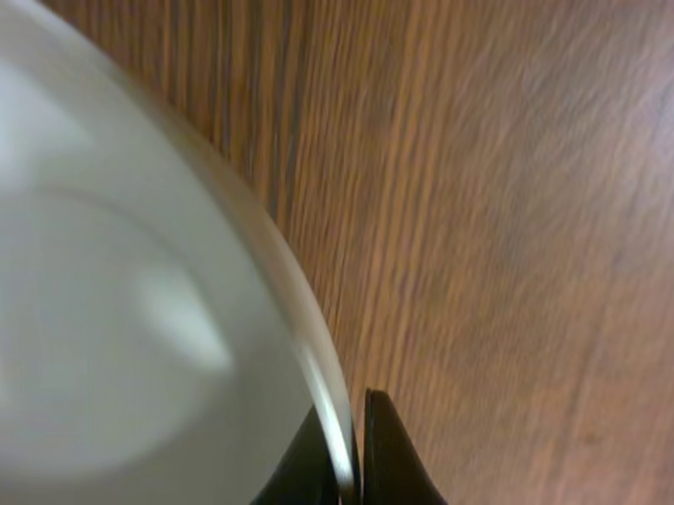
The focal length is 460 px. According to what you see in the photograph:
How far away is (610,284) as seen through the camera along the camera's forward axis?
10.4 cm

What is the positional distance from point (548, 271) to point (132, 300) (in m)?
0.108

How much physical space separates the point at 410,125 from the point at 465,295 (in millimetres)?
43

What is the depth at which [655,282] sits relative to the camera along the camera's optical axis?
10.2 centimetres

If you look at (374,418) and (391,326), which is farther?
(391,326)

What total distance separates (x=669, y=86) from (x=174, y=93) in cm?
11.3

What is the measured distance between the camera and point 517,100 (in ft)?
0.329

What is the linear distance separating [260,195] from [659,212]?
0.092m

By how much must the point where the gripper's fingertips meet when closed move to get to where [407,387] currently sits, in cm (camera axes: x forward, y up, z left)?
(2.4, -0.1, -1.8)

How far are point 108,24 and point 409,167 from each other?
0.084 metres

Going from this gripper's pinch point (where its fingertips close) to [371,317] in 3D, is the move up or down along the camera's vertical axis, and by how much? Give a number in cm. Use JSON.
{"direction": "up", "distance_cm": 1.8}

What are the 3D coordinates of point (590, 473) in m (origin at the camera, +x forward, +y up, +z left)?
(0.114, -0.056, -0.064)

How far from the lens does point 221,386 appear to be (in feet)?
0.408

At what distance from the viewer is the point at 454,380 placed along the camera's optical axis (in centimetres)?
11.6

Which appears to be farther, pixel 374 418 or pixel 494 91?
pixel 494 91

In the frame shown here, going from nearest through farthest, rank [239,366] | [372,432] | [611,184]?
[372,432]
[611,184]
[239,366]

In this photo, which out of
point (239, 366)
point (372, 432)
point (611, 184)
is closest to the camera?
point (372, 432)

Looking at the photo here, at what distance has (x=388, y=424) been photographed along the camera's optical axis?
75 millimetres

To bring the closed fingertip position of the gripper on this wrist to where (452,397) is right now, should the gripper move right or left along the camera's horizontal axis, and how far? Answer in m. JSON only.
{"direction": "right", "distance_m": 0.029}

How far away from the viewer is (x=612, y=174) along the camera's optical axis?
9.9 cm

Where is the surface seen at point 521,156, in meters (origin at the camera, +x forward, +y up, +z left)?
(0.102, 0.022, -0.042)

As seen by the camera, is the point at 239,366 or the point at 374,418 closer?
the point at 374,418

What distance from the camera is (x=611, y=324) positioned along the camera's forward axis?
106 mm

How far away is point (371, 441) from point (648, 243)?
78 mm

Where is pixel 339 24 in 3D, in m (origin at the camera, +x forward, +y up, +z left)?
(0.105, 0.053, -0.001)

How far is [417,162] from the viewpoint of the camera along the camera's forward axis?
107mm

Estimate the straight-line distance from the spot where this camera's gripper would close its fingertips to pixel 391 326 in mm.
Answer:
30
